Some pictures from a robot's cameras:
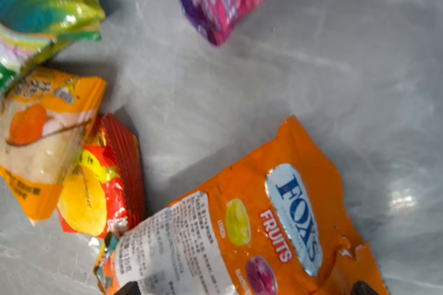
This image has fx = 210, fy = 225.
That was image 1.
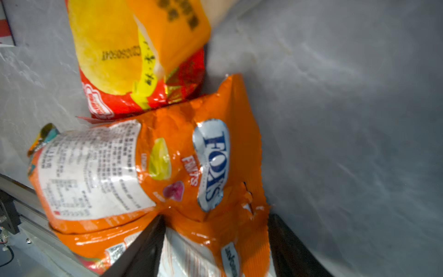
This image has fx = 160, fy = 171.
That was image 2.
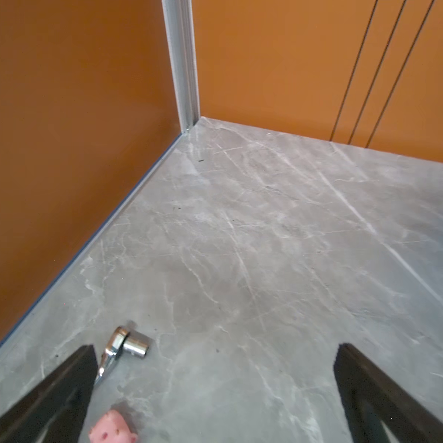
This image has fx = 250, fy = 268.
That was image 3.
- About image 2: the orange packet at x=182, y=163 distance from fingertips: 2.0 inches
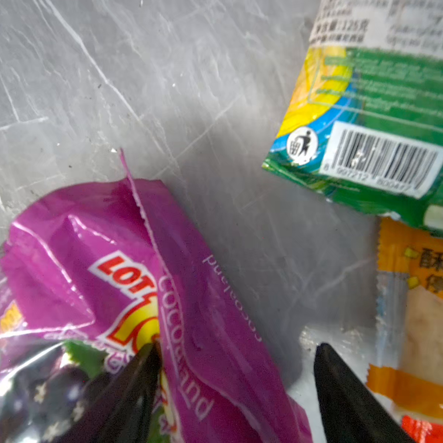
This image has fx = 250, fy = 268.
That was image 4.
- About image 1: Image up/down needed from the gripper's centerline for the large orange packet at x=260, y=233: up
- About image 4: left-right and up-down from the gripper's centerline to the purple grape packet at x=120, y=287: left 1.5 inches / up 1.1 inches
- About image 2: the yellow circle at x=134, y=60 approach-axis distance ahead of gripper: 0.8 inches
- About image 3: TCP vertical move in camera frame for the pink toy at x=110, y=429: down
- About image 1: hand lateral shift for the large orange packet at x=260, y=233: right 0.3 inches
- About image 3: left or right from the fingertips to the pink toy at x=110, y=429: left
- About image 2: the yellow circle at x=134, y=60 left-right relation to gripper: left
